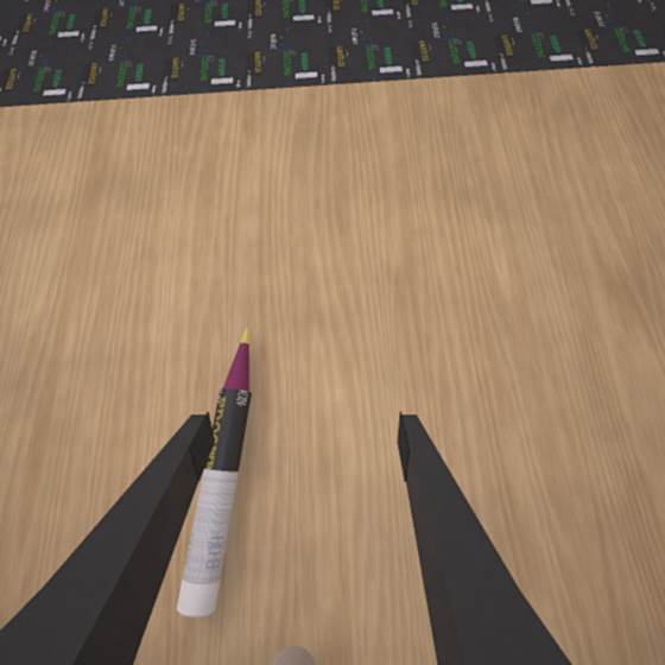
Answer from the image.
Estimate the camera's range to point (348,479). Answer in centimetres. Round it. About 22 cm.
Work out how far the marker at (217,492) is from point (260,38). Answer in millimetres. About 1522 mm.
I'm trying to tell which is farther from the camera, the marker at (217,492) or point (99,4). Point (99,4).
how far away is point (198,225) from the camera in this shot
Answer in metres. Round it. About 0.27 m.
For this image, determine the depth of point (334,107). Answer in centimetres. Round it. About 30 cm.
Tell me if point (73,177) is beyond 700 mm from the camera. No.
